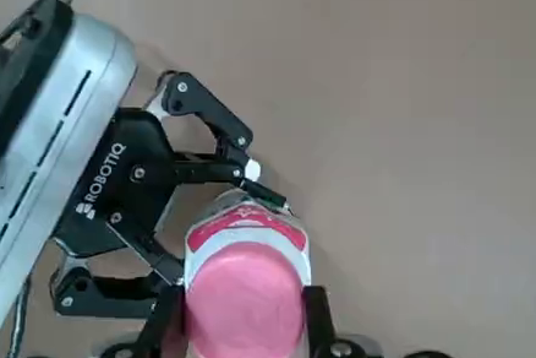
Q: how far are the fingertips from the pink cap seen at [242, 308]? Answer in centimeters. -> 1.7 cm
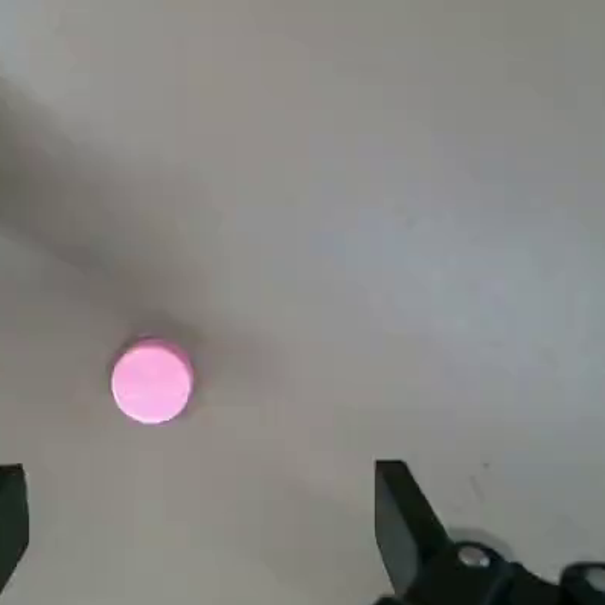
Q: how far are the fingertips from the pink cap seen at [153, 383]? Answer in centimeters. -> 13.8 cm
